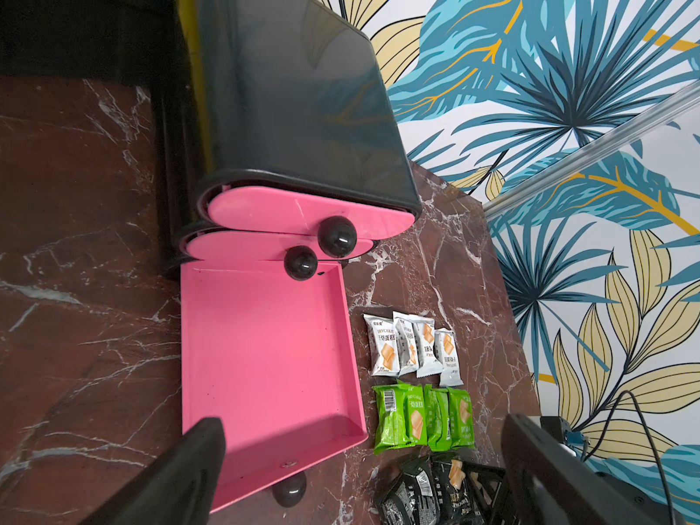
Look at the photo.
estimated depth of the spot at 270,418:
29 cm
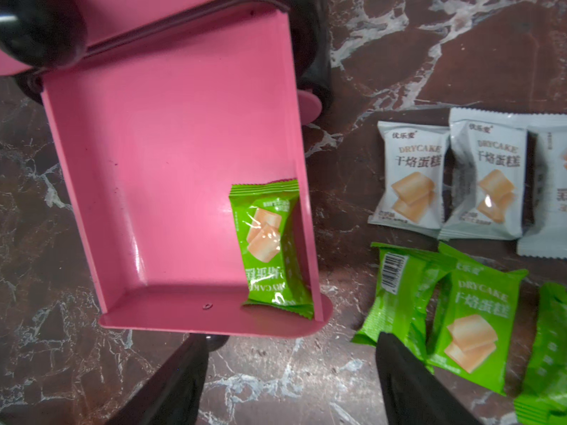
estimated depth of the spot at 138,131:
18 cm
